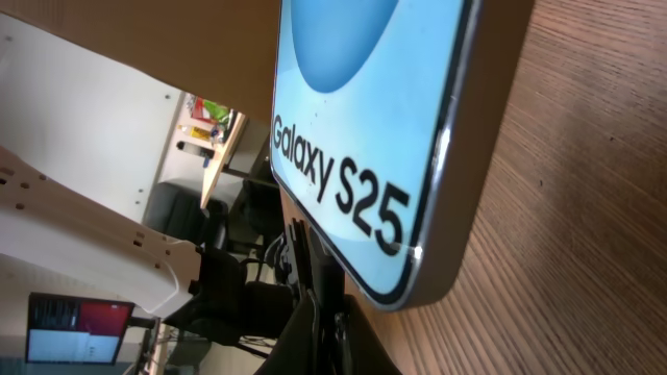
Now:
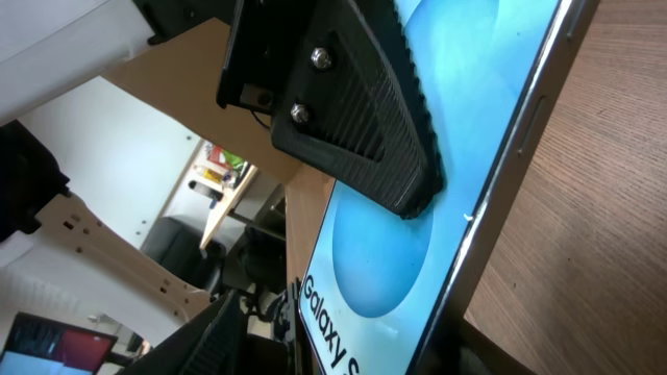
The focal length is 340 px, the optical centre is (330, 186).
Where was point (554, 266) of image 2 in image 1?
[593, 150]
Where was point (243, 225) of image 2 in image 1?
[240, 180]
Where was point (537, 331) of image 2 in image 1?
[574, 232]
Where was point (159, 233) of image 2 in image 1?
[159, 200]
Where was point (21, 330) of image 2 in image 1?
[38, 309]
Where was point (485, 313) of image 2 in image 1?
[506, 220]
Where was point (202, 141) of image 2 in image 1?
[182, 97]
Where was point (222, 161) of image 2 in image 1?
[207, 117]
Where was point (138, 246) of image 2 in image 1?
[139, 215]
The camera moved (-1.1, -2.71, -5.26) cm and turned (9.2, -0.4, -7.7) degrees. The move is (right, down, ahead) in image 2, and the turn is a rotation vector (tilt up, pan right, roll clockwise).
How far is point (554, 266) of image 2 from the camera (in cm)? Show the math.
Match in image 1: (593, 150)
Lens distortion: small
Corrected for the turn = (593, 150) rotated by (-9.2, 0.4, 7.7) degrees = (597, 241)
Parallax in x = 597 - 554 = 43 px
Pixels from centre = 597 - 330 = 267 px
Depth = (focal length * move right - pixels from centre * move ahead) / parallax = (340 * (-1.1) - 267 * (-5.26)) / 43 = (-374 - (-1404.42)) / 43 = 1030.42 / 43 = 24.0 cm
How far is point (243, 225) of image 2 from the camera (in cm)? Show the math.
Match in image 1: (240, 180)
Lens distortion: small
Corrected for the turn = (240, 180) rotated by (-9.2, 0.4, 7.7) degrees = (240, 223)
Parallax in x = 240 - 243 = -3 px, too small to triangulate
Estimated depth: about 282.0 cm
